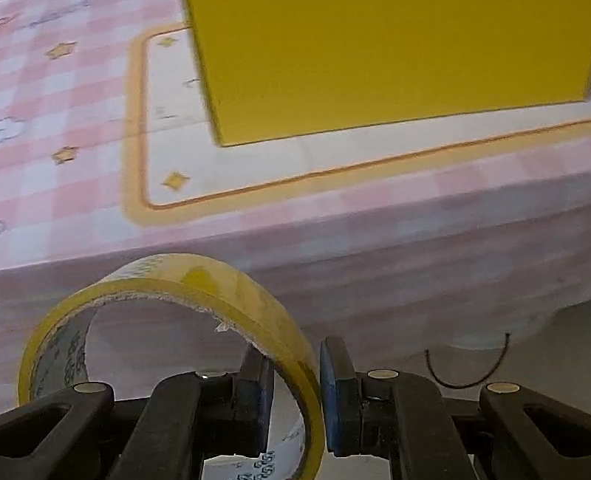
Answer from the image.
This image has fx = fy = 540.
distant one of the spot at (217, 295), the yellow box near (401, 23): yellow box near (401, 23)
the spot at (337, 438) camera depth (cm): 10
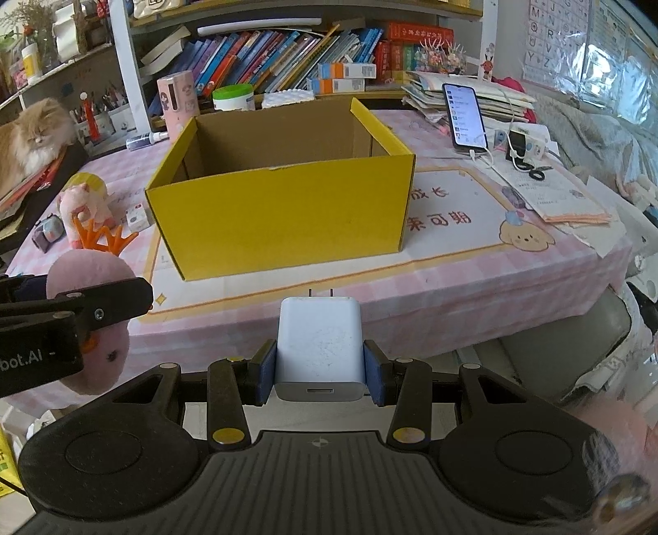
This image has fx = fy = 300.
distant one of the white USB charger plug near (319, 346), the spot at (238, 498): white USB charger plug near (319, 346)
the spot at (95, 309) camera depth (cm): 10
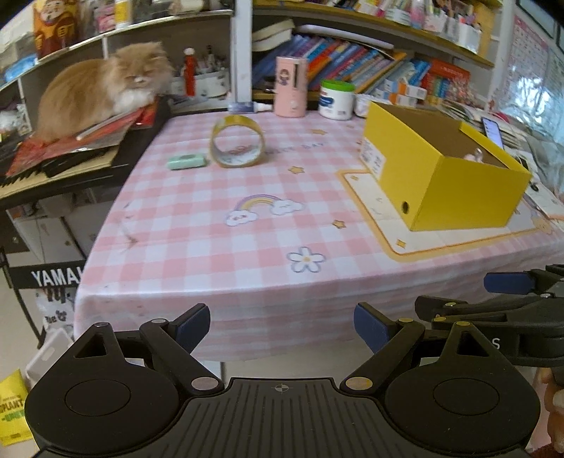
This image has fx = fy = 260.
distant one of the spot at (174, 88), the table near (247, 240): spot at (174, 88)
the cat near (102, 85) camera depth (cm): 44
